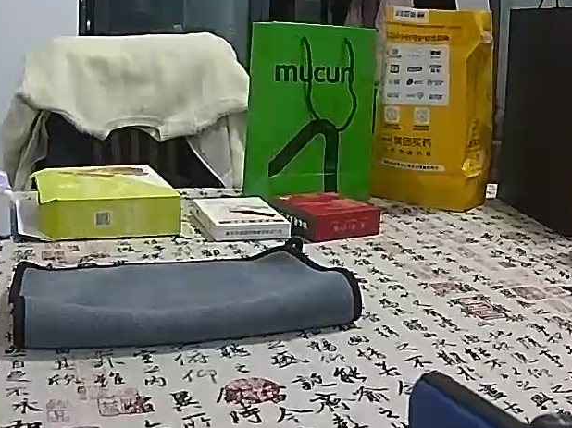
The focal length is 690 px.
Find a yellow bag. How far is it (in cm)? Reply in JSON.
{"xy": [436, 112], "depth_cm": 98.4}
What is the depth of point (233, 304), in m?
0.564
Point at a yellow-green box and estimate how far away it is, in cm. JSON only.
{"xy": [107, 204], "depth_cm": 81.9}
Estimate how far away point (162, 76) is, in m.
1.769
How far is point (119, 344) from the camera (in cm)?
53.5
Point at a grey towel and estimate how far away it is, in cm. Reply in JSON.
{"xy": [186, 301], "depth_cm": 59.2}
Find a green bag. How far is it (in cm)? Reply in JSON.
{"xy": [311, 112], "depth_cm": 97.5}
